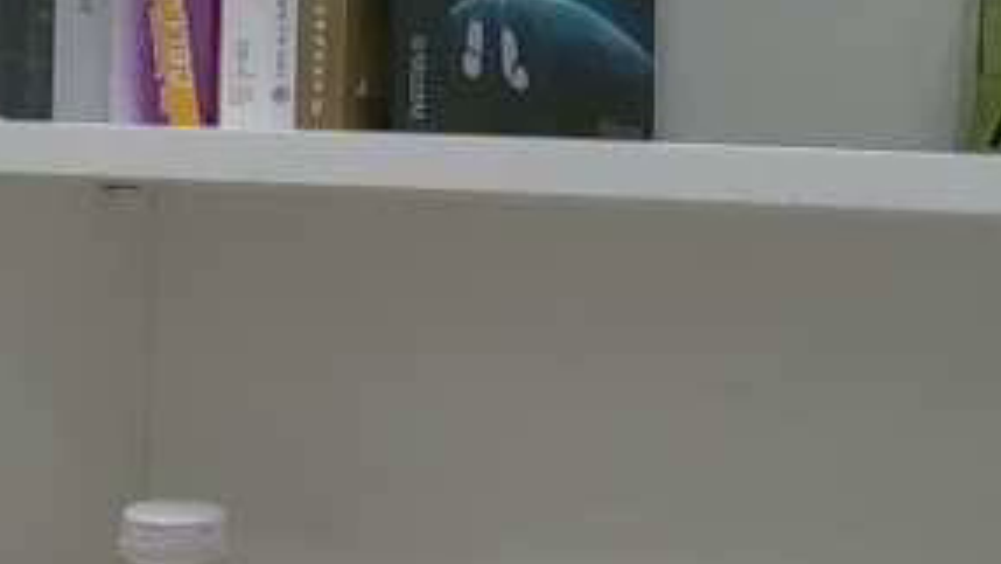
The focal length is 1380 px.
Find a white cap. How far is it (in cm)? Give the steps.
Pixel: (159, 530)
Endpoints: (120, 535), (225, 535)
Span in the image = 225 - 120 = 105 px
Physical span: about 3.9 cm
Distance from the camera = focal length * physical span / span in the image = 1380 * 3.9 / 105 = 51.3 cm
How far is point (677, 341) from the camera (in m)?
0.677
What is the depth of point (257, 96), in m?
0.517
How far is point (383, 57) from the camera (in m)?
0.516
